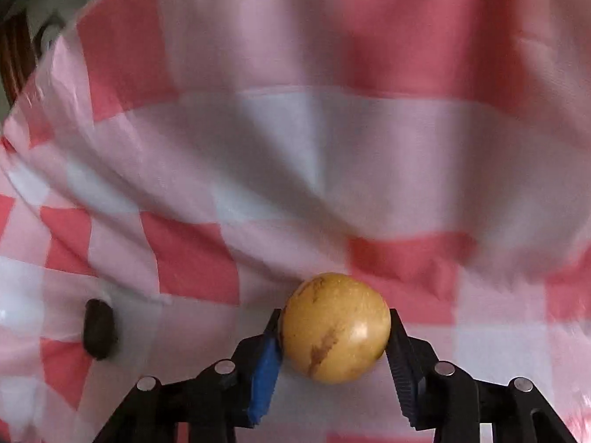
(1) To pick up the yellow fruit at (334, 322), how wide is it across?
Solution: Approximately 4.2 cm.
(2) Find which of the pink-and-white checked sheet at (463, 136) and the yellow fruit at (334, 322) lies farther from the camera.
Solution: Farther: the yellow fruit
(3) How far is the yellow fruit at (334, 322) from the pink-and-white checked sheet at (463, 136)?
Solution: approx 7.4 cm
